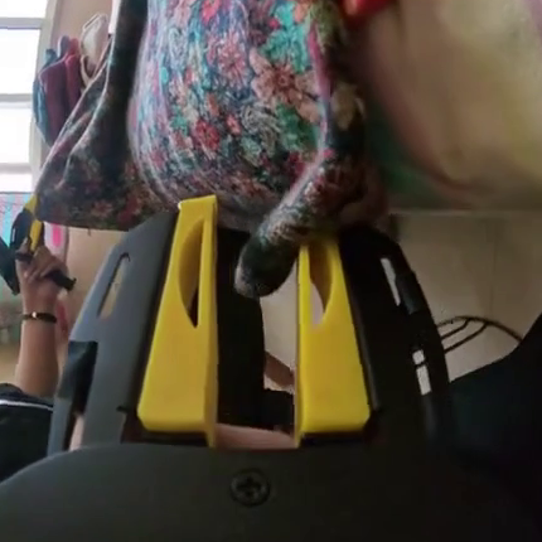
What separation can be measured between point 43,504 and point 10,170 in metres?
2.028

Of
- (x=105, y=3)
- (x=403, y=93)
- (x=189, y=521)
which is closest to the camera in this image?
(x=189, y=521)

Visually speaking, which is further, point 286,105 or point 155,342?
point 286,105

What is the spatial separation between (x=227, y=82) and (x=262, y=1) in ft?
0.159

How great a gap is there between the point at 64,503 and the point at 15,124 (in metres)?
2.099

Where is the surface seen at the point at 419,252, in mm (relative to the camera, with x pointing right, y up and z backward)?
(385, 40, -878)

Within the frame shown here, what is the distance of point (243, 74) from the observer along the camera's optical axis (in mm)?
128

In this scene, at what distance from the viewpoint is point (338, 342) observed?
0.077 metres

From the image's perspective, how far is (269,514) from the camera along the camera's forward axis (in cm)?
4.7

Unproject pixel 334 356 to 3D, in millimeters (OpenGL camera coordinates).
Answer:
(14, -18, -74)

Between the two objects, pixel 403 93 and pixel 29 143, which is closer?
pixel 403 93

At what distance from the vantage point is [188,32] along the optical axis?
170mm

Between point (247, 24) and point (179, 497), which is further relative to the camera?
point (247, 24)

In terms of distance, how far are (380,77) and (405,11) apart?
2.4 centimetres

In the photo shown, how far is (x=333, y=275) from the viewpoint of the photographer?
0.292 ft

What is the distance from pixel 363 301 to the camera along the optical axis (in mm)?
84

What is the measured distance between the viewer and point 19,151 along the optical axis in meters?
1.507

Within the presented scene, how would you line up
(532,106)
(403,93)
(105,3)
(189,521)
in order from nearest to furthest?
(189,521) < (532,106) < (403,93) < (105,3)

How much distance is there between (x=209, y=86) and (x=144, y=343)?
0.139 metres

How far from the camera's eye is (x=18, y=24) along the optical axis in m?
1.309

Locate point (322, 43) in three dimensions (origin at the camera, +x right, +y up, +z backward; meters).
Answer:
(0.014, 0.059, -0.080)

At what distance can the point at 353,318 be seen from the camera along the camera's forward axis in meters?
0.081

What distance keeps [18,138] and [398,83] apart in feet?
6.760
